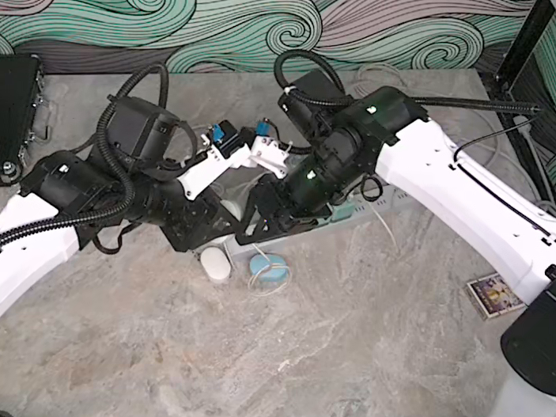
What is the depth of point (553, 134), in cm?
112.5
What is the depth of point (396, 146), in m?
0.546
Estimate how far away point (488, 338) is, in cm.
87.7
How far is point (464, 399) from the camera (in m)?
0.823
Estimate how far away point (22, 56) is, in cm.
121.0
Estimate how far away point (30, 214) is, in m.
0.499
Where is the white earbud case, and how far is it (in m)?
(215, 263), 0.934 m
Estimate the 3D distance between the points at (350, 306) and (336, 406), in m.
0.153
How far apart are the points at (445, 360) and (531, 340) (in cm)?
42.3
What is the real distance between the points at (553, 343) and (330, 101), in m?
0.305
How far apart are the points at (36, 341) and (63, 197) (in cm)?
46.9
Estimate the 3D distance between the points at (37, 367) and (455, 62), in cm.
102.2
